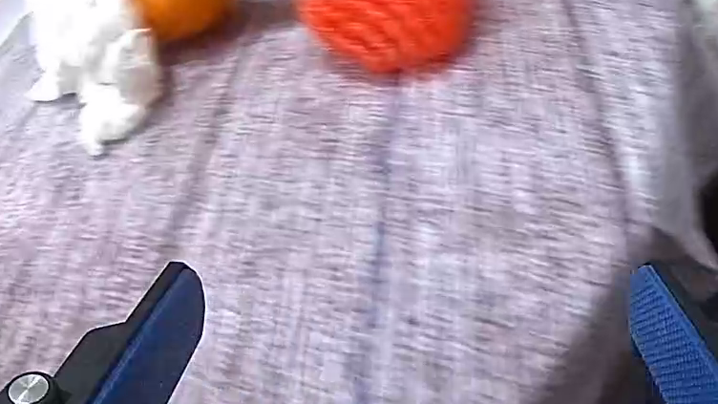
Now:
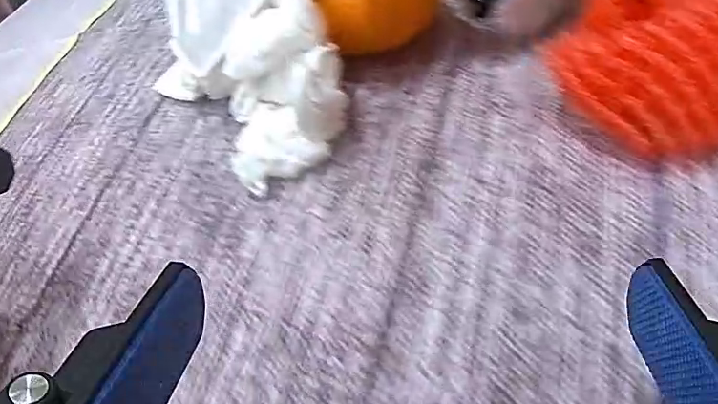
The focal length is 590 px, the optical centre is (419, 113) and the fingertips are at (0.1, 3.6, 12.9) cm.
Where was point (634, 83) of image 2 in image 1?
[355, 11]
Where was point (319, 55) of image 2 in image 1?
[132, 36]
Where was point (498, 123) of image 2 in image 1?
[277, 72]
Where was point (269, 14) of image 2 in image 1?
[93, 11]
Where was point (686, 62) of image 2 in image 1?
out of view
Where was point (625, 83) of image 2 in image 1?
[349, 12]
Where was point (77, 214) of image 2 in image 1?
out of view
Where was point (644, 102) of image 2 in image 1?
[366, 25]
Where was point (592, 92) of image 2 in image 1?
[328, 26]
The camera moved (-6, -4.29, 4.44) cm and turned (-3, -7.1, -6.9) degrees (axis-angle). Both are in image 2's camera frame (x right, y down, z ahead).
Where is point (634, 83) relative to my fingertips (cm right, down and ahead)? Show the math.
Same point in image 1: (355, 11)
Lens distortion: small
Corrected for the turn = (355, 11) rotated by (3, 7.1, 6.9) degrees = (443, -23)
Parallax in x = 443 - 634 = -191 px
Pixels from centre = 443 - 419 = 24 px
Depth = (focal length * move right - pixels from centre * move ahead) / parallax = (590 * (-6) - 24 * 4.44) / (-191) = (-3540 - 106.56) / (-191) = -3646.56 / (-191) = 19.1 cm
Right of the camera ≈ 7.3 cm
Down from the camera ≈ -1.0 cm
From the fingertips = (right, down, depth) - fingertips = (7.3, -1.0, 19.1) - (0.1, 3.6, 12.9) = (7.2, -4.6, 6.2) cm
Between the fingers? no
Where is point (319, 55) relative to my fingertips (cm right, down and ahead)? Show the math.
Same point in image 1: (132, 36)
Lens distortion: too large to triangulate
Estimated depth ≈ 22.6 cm
Right of the camera = (x - centre x) * depth / focal length = (319 - 419) * 22.6 / 590 = -3.8 cm
Down from the camera = (y - centre y) * depth / focal length = (55 - 113) * 22.6 / 590 = -2.2 cm
From the fingertips = (right, down, depth) - fingertips = (-3.8, -2.2, 22.6) - (0.1, 3.6, 12.9) = (-3.9, -5.8, 9.7) cm
Between the fingers? no
